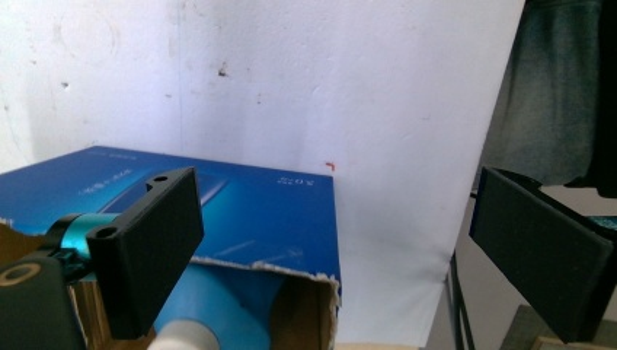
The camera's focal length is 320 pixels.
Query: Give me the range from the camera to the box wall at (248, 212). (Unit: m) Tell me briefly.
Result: Looking through the camera, the box wall at (248, 212) is about 0.221 m away.
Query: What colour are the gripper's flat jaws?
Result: The gripper's flat jaws are black.
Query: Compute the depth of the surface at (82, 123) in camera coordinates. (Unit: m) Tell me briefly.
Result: From the viewpoint of this photo, the surface at (82, 123) is 0.312 m away.
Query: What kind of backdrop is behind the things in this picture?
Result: A scuffed white wall or panel
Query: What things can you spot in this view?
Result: Gripper jaws, an open cardboard box, a white-capped object, a white panel, denim, cables
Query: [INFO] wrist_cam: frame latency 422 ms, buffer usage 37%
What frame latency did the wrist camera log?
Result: The logged frame latency was 422 ms.
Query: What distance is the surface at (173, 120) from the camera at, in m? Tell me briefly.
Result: Measured from the camera, the surface at (173, 120) is 0.307 m away.
